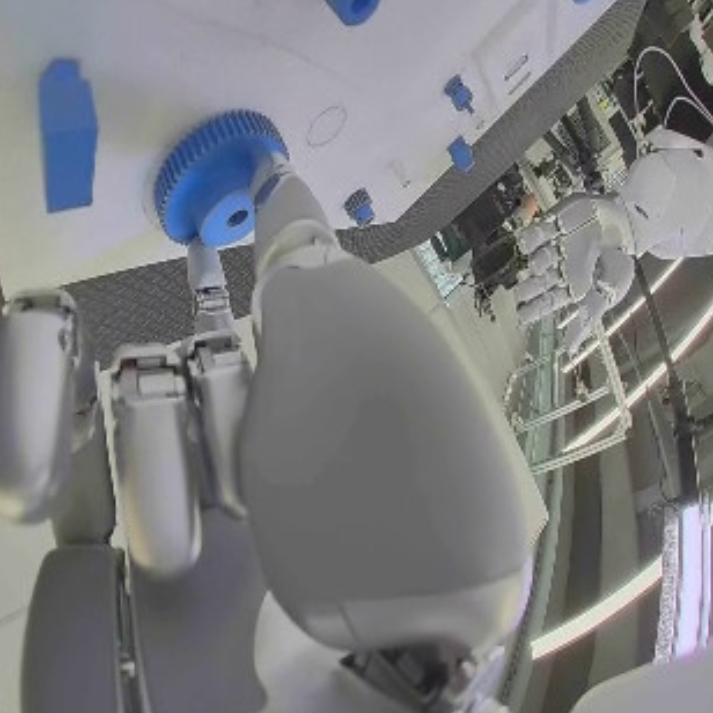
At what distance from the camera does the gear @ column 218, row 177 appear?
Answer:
94 mm
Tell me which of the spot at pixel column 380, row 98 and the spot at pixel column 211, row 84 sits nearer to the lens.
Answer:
the spot at pixel column 211, row 84
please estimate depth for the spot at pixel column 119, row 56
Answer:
46 mm
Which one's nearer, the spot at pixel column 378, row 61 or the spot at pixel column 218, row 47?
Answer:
the spot at pixel column 218, row 47
